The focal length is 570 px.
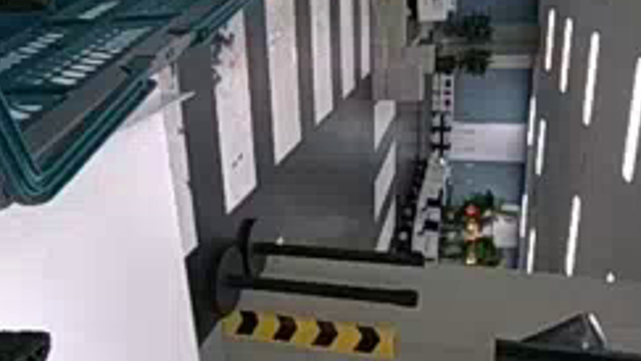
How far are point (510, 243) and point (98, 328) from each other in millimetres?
14421

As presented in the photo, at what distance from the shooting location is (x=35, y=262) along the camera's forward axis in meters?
0.43

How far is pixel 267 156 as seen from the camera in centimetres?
321.7

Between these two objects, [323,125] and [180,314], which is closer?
[180,314]

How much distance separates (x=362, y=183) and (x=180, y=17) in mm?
6121

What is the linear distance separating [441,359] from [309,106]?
206.8cm

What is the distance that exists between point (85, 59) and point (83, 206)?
0.687ft

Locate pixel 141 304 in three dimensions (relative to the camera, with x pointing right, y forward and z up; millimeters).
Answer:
(-187, 581, -129)

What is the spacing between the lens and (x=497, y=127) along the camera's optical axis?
14597 mm

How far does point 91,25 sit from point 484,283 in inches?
113.19

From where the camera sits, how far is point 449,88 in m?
14.52

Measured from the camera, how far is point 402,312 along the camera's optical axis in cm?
276.9

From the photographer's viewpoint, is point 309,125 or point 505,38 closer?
point 309,125

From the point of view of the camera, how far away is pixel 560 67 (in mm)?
10770

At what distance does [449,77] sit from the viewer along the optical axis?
1449.3cm

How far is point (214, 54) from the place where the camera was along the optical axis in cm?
246.7

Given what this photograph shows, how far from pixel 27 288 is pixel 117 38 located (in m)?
0.22

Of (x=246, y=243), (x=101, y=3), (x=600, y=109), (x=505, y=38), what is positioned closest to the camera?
(x=101, y=3)

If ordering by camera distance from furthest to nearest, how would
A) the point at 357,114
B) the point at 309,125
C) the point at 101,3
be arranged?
the point at 357,114
the point at 309,125
the point at 101,3

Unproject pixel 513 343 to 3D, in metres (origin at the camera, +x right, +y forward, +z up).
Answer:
(0.555, 1.735, -0.477)

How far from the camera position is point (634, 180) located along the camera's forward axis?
236.64 inches

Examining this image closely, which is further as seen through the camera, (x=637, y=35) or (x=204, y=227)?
(x=637, y=35)

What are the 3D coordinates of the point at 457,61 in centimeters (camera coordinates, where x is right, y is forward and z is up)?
(330.5, 1431.9, 291.1)
